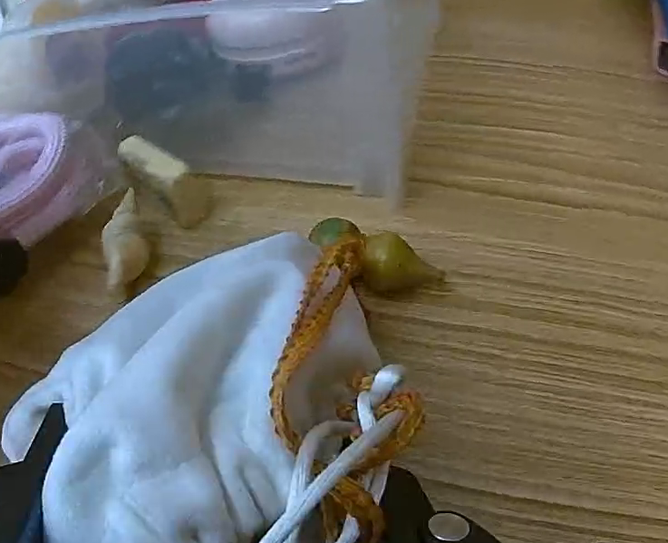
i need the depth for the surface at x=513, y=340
About 15.6 cm from the camera.

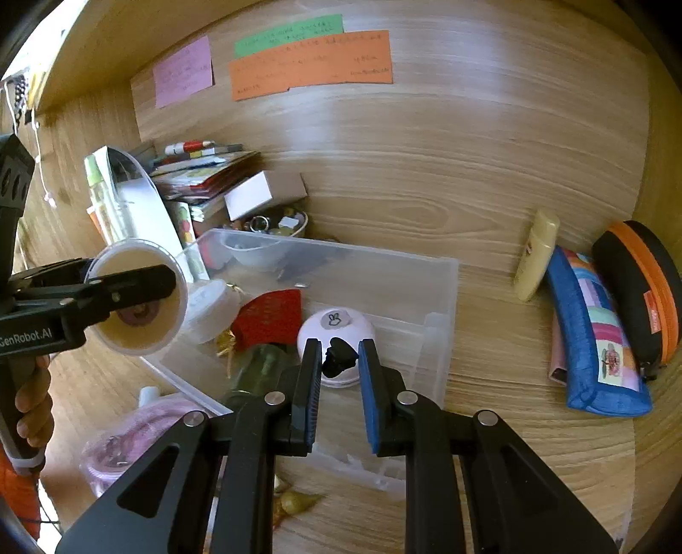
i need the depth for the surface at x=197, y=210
About 26.7 cm from the camera.

